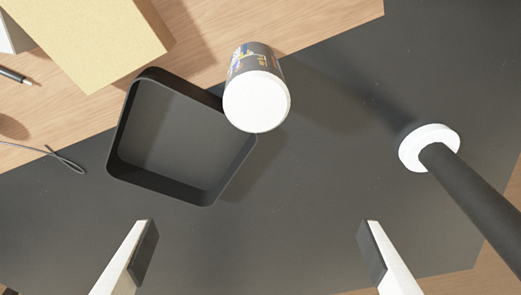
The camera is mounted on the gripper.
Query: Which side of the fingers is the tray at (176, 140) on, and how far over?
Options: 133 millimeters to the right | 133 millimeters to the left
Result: 133 millimeters to the left
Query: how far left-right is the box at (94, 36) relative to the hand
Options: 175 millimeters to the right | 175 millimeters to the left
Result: 175 millimeters to the left
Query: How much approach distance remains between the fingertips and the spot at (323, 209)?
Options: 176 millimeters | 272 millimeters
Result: 272 millimeters
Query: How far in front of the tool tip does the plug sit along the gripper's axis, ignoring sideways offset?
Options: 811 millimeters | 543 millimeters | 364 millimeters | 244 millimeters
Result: 244 millimeters
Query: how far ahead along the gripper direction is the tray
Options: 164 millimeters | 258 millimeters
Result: 258 millimeters
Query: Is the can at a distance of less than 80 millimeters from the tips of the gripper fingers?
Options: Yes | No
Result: No
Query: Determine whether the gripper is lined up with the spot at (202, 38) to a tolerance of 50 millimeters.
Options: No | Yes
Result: No
